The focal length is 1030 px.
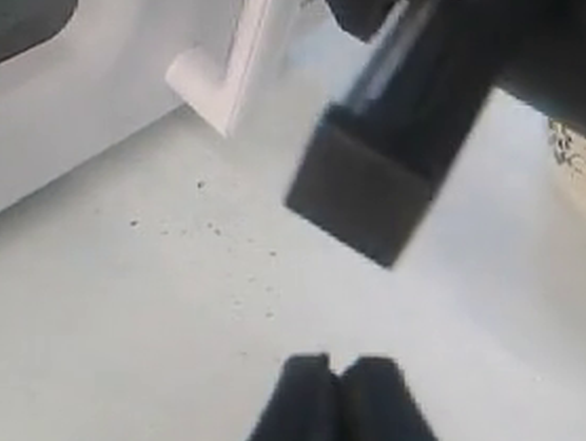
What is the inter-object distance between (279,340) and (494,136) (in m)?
0.154

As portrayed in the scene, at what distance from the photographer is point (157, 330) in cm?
34.5

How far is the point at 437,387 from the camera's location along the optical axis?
35.4cm

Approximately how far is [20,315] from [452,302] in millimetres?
151

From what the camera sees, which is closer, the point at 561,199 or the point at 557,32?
the point at 557,32

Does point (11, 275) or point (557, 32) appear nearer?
point (557, 32)

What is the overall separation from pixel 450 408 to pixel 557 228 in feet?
0.346

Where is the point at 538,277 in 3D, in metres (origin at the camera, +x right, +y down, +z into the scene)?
(0.094, 0.022, 0.398)

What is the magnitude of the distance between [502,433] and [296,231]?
4.05 inches

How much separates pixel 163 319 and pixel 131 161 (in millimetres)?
72

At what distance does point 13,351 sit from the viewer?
32.9cm

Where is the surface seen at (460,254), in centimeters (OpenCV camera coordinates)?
(6.4, 1.3, 39.7)

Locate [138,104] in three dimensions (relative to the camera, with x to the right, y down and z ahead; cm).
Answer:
(-5.4, -4.0, 35.9)

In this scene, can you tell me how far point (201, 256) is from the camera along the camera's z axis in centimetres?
37.0

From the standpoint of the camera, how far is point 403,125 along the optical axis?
16.1 centimetres

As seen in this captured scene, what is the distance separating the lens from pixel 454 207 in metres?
0.413

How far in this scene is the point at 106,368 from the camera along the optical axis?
0.332 meters

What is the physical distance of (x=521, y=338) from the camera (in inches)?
14.78

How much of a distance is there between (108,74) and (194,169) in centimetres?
7.0

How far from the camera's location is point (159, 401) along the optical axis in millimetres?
328

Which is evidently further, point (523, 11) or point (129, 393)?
point (129, 393)
